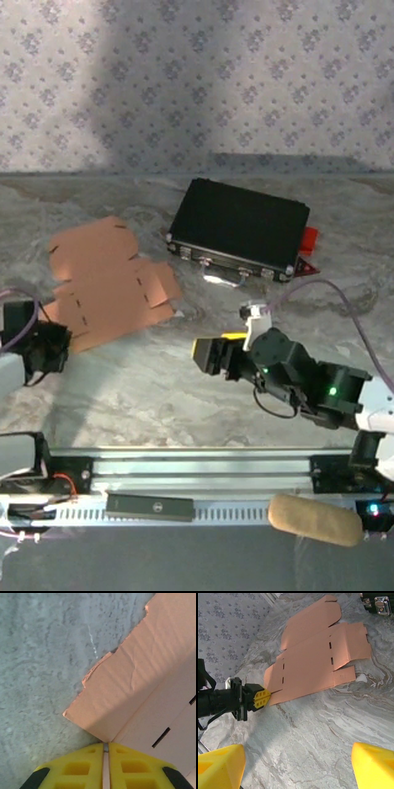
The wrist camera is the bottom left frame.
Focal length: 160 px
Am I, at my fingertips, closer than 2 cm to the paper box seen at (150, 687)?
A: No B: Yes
A
